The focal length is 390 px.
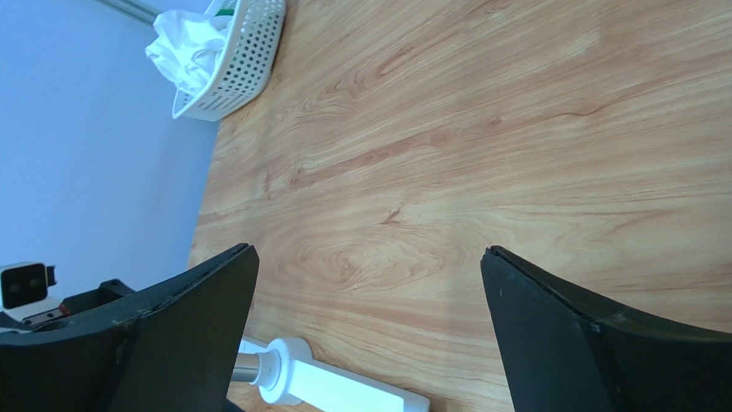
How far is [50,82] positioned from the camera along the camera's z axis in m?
0.748

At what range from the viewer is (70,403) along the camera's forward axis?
6.1 centimetres

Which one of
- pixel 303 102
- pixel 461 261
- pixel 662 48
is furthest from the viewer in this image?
pixel 303 102

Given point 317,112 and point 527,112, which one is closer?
point 527,112

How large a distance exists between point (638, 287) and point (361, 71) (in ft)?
1.096

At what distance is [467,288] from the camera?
250 mm

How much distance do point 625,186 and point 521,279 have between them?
0.122 metres

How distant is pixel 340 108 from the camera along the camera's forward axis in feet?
1.442

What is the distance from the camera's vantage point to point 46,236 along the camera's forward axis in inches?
27.94

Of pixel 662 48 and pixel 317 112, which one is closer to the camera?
pixel 662 48

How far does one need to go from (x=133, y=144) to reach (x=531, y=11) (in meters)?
0.813

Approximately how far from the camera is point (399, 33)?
38.5 centimetres

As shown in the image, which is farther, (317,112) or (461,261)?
(317,112)

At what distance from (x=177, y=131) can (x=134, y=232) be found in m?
0.239

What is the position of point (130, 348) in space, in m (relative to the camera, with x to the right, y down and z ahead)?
(-0.045, 0.027, 0.074)

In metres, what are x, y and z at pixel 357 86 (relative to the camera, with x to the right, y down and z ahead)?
(-0.009, -0.129, 0.424)

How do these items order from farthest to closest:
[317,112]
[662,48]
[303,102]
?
[303,102]
[317,112]
[662,48]

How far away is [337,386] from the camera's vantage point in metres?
0.293

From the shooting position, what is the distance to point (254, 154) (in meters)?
0.625

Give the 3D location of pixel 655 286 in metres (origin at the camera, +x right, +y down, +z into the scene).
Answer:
(0.129, 0.036, 0.172)

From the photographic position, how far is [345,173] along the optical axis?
39.8cm

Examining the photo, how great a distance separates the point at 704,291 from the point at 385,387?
0.623 ft

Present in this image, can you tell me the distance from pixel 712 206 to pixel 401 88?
0.251m
